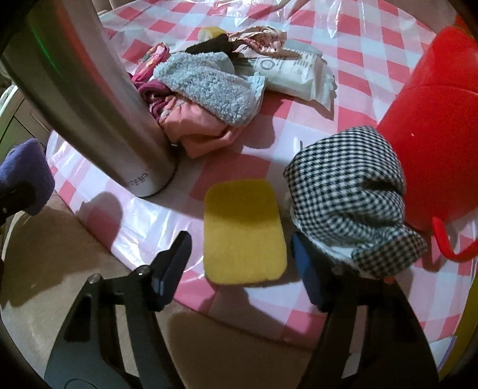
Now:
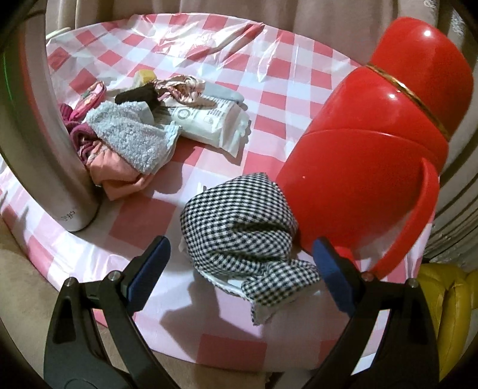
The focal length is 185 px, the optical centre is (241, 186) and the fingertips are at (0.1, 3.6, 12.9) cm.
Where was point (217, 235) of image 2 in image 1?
[343, 192]
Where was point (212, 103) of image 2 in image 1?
[296, 54]
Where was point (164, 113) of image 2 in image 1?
[243, 64]
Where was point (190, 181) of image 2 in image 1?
[283, 135]
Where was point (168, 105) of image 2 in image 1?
[247, 56]
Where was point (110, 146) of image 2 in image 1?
[189, 98]
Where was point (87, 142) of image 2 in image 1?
[158, 99]
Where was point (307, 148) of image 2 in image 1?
[412, 103]
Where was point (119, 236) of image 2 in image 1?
[202, 198]
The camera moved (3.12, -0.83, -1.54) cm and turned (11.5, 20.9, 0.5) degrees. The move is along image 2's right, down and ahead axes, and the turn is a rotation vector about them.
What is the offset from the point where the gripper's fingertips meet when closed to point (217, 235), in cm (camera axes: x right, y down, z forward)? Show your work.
Same point in image 1: (343, 192)
Lens distortion: too large to triangulate
Estimated depth ≈ 10.2 cm
Right of the camera = (x - centre x) * depth / focal length = (217 - 241) * 10.2 / 185 = -1.3 cm
Down from the camera = (y - centre y) * depth / focal length = (235 - 186) * 10.2 / 185 = 2.7 cm
From the fingertips = (right, down, depth) - fingertips = (-1.3, 2.7, 10.2) - (0.1, 3.6, 12.9) = (-1.4, -0.9, -2.7) cm
Between the fingers? maybe
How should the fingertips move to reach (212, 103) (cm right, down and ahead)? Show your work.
Same point in image 1: (296, 54)
Lens distortion: too large to triangulate
Estimated depth ≈ 22.2 cm
Right of the camera ≈ -3.8 cm
Down from the camera ≈ -10.8 cm
From the fingertips = (right, down, depth) - fingertips = (-3.8, -10.8, 22.2) - (0.1, 3.6, 12.9) = (-3.9, -14.4, 9.3) cm
Between the fingers? no
